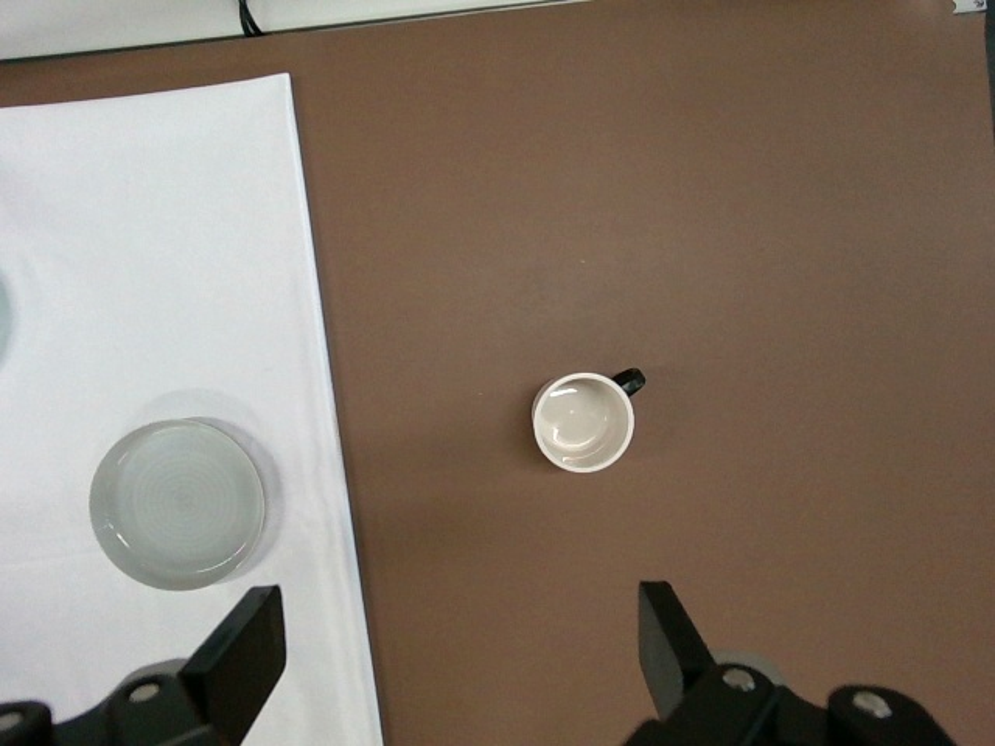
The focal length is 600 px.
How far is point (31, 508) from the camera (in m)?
0.644
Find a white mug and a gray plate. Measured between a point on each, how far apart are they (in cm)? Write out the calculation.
White mug: pixel (585, 421), depth ≈ 65.0 cm
Gray plate: pixel (181, 502), depth ≈ 63.8 cm
Offset in the image plane ≈ 44.1 cm
Depth offset = 65.0 − 63.8 = 1.2 cm
Total distance = √(offset in the image plane² + depth offset²) = √(44.1² + 1.2²) = 44.1 cm
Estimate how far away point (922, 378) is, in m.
0.654
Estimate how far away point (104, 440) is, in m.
0.641
